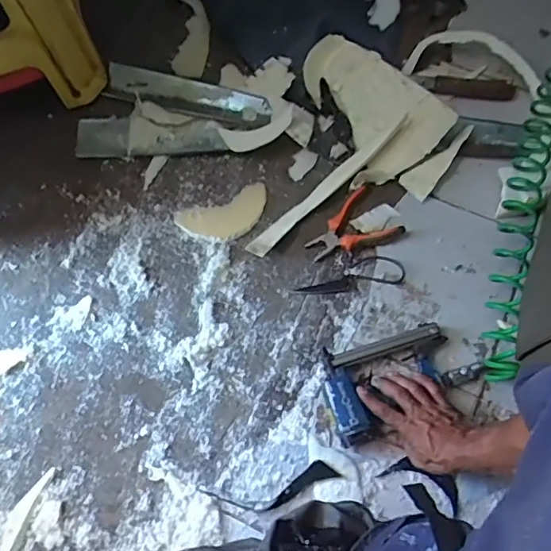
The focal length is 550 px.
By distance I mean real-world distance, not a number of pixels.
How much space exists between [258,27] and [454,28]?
1.514 ft

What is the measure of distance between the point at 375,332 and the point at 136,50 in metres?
0.712

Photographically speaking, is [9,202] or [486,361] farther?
[9,202]

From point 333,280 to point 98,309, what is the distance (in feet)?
1.236

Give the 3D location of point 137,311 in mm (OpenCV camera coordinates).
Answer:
(-216, 57, 857)

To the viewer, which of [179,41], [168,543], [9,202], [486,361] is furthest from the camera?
[179,41]

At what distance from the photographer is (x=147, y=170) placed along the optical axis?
0.947 metres

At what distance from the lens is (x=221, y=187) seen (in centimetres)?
94.2

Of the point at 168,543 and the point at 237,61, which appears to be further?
the point at 237,61

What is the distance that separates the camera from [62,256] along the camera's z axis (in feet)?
2.912

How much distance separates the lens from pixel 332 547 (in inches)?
20.59

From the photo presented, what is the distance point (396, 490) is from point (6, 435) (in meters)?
0.558

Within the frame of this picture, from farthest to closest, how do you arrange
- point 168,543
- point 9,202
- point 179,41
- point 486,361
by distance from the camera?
point 179,41 > point 9,202 > point 486,361 > point 168,543

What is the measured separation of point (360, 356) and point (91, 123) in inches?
24.24

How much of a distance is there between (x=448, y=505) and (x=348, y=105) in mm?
682

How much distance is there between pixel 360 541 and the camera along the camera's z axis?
52.6 centimetres

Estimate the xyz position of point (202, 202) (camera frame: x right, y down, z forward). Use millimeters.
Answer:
(-124, -124, 930)

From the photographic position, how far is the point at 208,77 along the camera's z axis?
0.993 metres

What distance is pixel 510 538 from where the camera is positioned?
0.305 m

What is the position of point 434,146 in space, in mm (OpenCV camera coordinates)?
(291, -235, 996)

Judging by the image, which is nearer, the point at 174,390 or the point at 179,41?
the point at 174,390

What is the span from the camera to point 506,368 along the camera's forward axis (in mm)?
796

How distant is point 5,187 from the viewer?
925 mm
